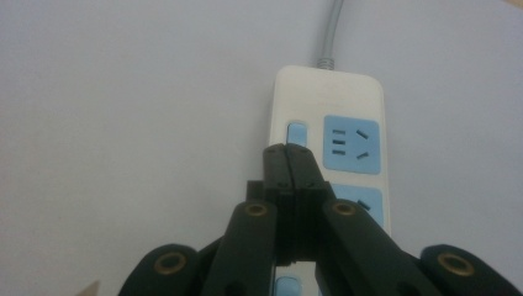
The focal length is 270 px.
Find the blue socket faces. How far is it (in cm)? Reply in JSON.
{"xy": [350, 144], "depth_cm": 15.9}
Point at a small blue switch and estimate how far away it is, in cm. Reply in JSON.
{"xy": [296, 135], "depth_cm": 15.8}
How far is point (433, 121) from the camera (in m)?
0.204
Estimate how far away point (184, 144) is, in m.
0.181
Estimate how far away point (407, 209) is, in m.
0.181
